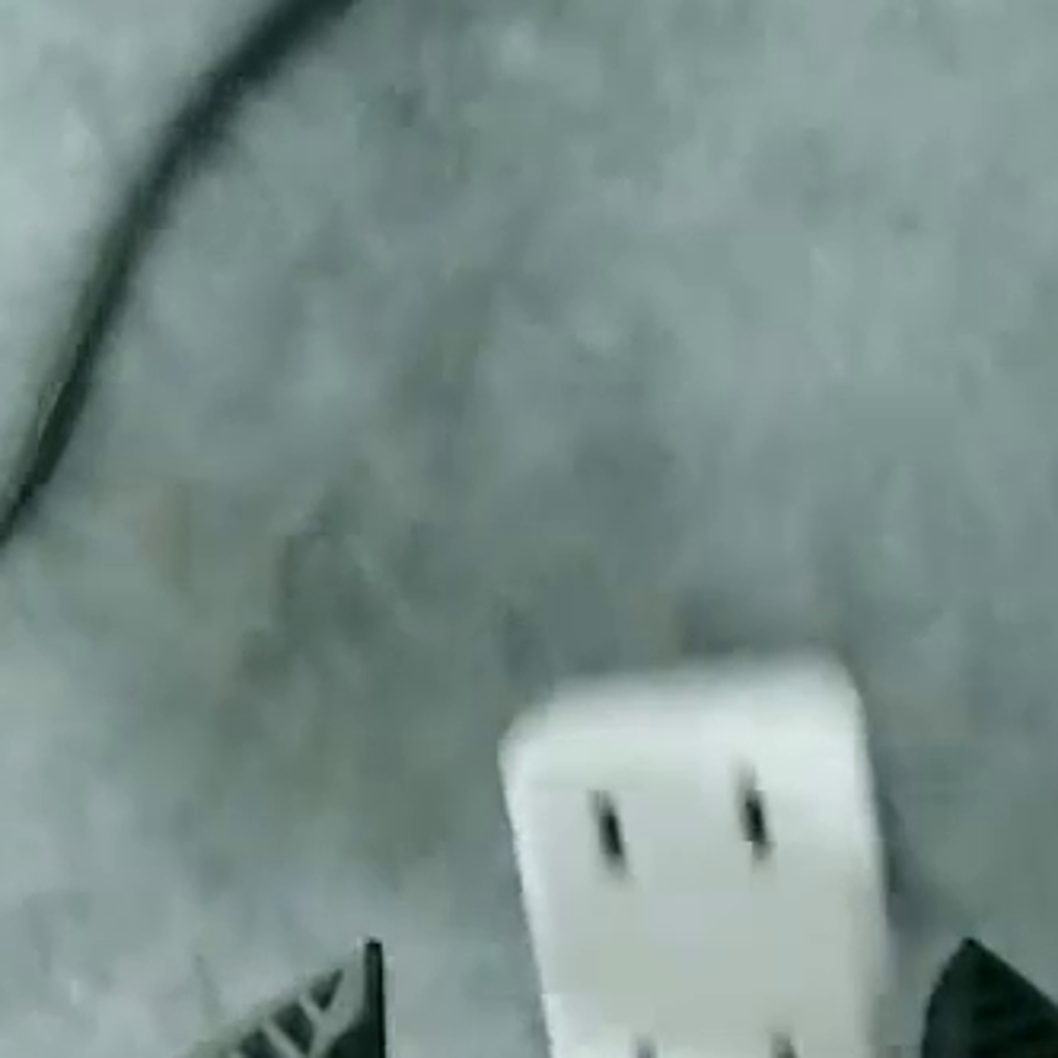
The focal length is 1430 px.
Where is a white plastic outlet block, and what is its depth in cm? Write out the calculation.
Location: (693, 804)
Edges: (550, 1022), (891, 975)
Apparent size = √((891 − 550)² + (1022 − 975)²) = 344 px
Actual size ≈ 3.0 cm
Depth = focal length × actual size ÷ apparent size = 1430 × 3.0 ÷ 344 = 12.5 cm
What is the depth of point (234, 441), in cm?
14.4
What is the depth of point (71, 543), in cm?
15.0
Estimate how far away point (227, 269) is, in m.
0.140
